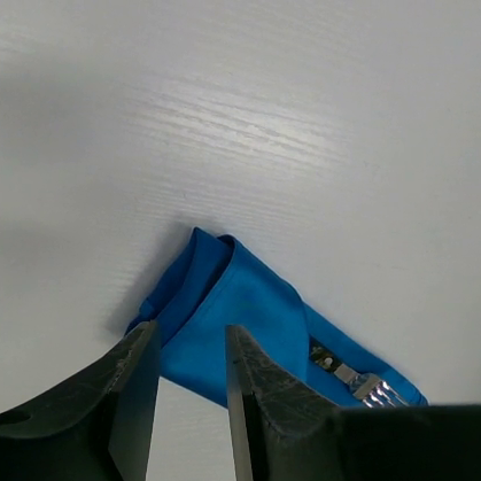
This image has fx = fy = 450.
[request] The blue napkin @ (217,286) sits on which side of the fingers, left or right?
[reply] Pretty sure it's right.
[request] How far back from the lens is the blue napkin? Round it.
[reply] I'd estimate 24 cm.
